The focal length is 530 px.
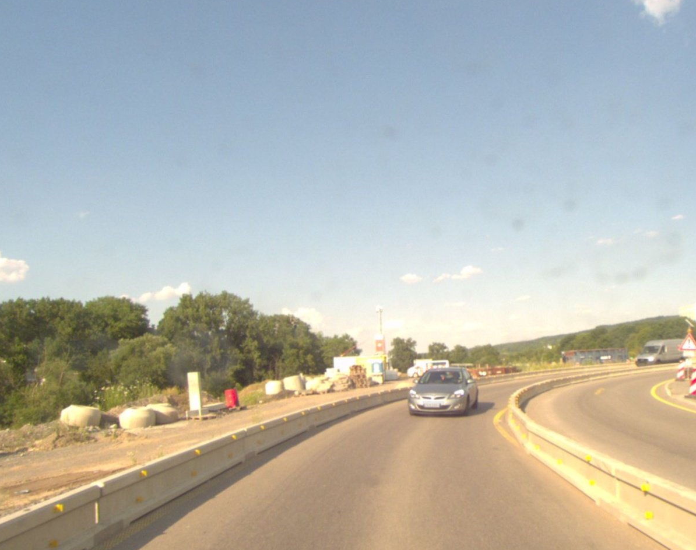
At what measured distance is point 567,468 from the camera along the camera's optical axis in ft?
20.8

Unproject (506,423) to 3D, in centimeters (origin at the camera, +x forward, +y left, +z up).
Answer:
(1372, -440, -403)

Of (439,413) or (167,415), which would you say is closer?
(439,413)

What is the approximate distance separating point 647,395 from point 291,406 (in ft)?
54.4

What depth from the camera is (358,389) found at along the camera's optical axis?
34.9 m

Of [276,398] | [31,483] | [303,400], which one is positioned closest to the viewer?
[31,483]

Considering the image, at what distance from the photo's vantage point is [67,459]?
44.8ft

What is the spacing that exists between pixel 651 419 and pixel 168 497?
43.2 ft

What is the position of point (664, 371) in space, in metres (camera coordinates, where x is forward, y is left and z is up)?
(39.57, -25.51, -7.56)

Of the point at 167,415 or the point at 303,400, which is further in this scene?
the point at 303,400

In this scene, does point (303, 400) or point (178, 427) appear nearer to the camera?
point (178, 427)

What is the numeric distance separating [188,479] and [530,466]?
5.14 meters

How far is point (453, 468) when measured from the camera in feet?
26.2

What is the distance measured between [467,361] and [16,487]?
65.2 metres

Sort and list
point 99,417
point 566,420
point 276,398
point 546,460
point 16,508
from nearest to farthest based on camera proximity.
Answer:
point 546,460 < point 16,508 < point 566,420 < point 99,417 < point 276,398

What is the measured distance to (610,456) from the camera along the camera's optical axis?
854 cm

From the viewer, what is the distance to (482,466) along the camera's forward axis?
26.3 feet

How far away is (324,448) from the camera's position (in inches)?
404

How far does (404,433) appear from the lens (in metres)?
12.2

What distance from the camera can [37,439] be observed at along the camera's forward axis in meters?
17.2

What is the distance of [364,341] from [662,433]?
50.4 metres

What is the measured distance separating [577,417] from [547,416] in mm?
888

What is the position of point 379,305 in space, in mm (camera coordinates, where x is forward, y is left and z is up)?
(61895, -3958, -3766)
